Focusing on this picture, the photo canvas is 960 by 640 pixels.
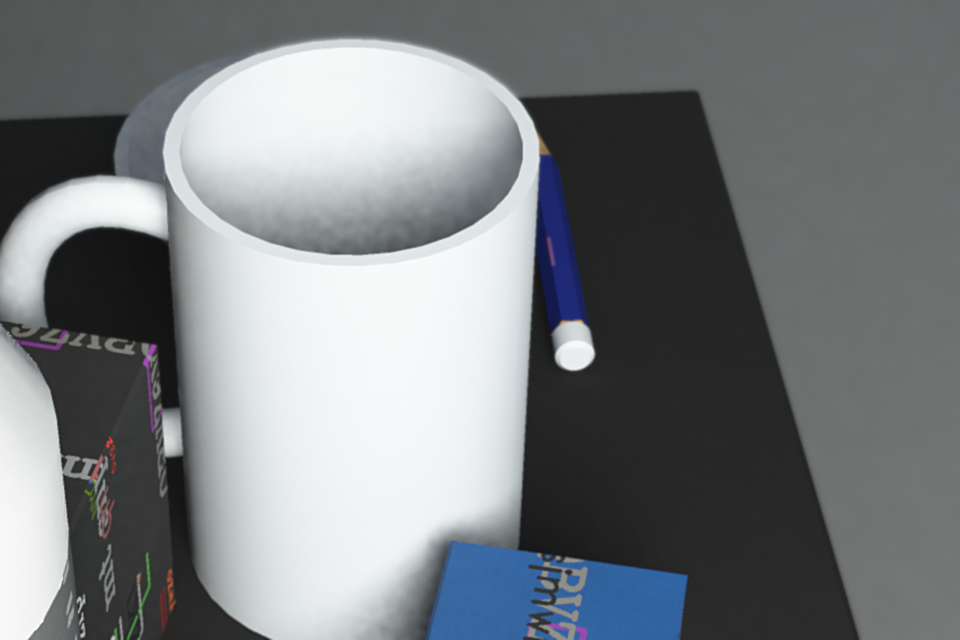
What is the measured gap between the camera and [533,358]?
0.587m

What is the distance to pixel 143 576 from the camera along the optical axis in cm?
49.8

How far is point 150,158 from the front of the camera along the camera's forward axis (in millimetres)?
617

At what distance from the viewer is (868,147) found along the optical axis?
206.8 centimetres

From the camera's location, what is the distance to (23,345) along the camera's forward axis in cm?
48.0

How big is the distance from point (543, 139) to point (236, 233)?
0.663 feet

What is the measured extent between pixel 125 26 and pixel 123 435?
173.4 cm

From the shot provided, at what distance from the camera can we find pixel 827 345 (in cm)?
188.5

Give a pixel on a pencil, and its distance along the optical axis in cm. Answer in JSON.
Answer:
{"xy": [560, 270], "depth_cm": 59.8}

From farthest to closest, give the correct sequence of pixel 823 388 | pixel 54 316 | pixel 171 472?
pixel 823 388 → pixel 54 316 → pixel 171 472

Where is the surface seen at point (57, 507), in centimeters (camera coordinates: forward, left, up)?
(35.3, 5.7, -2.5)

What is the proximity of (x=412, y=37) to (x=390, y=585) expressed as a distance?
168.4 centimetres

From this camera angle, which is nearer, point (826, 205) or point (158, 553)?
point (158, 553)

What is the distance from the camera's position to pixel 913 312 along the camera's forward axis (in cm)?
191.6

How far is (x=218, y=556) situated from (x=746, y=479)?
4.65 inches

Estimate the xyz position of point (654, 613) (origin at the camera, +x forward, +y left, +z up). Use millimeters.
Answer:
(477, -32, -54)

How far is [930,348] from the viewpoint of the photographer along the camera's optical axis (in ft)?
6.187

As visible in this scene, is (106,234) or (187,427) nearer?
(187,427)
